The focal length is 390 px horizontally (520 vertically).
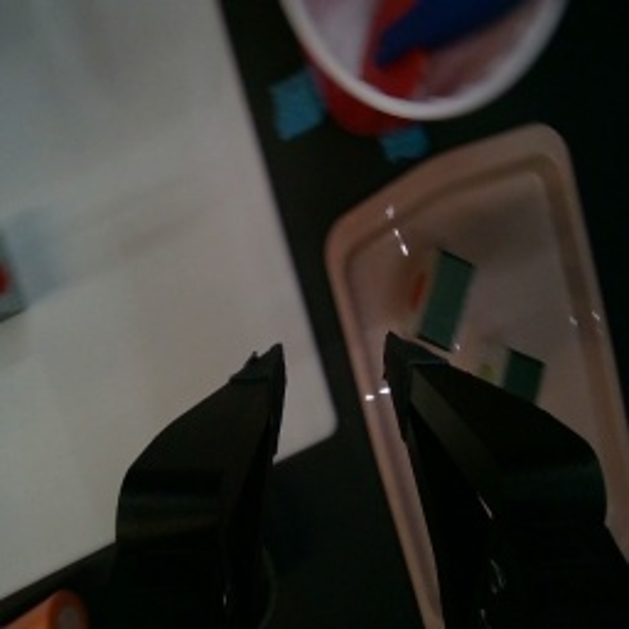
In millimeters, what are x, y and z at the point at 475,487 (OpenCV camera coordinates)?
(34, 27, 81)

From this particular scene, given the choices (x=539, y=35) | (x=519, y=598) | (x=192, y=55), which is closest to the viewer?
(x=519, y=598)

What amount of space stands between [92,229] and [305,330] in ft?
0.437

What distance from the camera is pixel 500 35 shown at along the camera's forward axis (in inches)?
5.11

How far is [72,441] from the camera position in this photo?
232 millimetres

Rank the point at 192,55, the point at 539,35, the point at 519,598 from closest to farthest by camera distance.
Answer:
the point at 519,598, the point at 539,35, the point at 192,55

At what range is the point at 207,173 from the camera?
0.733 ft

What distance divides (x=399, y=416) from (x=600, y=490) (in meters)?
0.064

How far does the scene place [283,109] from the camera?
222 millimetres

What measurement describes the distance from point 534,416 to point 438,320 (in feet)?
0.368

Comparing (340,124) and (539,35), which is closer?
(539,35)

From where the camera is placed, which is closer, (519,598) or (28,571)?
(519,598)

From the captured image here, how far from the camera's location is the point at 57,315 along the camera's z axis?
227mm

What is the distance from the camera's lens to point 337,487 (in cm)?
23.9

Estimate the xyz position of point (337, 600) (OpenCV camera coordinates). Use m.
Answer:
(0.013, 0.137, 0.244)

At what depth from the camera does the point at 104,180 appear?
222mm

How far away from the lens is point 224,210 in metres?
0.225

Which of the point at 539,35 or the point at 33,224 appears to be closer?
the point at 539,35

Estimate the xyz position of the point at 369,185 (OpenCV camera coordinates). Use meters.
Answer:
(0.031, -0.057, 0.227)

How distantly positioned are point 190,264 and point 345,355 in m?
0.101

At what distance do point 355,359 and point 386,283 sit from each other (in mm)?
39

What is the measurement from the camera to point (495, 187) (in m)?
0.227

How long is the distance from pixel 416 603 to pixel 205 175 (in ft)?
0.784
